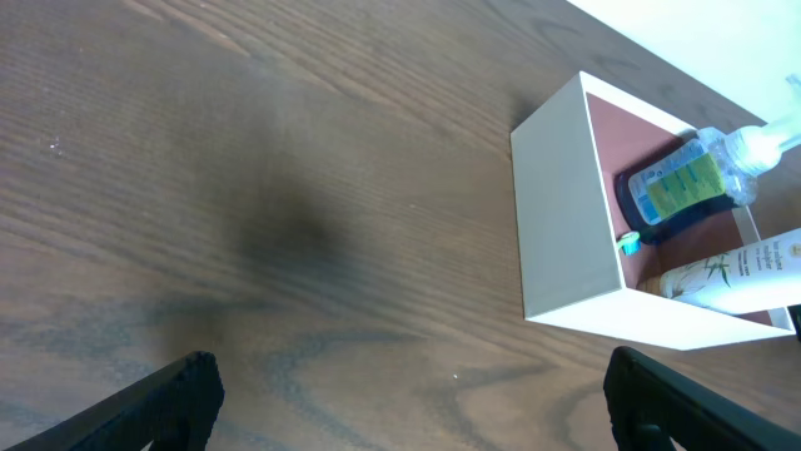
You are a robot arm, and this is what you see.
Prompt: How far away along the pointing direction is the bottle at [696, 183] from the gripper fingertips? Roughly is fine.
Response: Around 269 millimeters.

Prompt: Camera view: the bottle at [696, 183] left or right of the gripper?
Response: Right.

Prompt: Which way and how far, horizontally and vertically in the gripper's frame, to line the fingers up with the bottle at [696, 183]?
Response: 262 millimeters right, then 52 millimeters down.

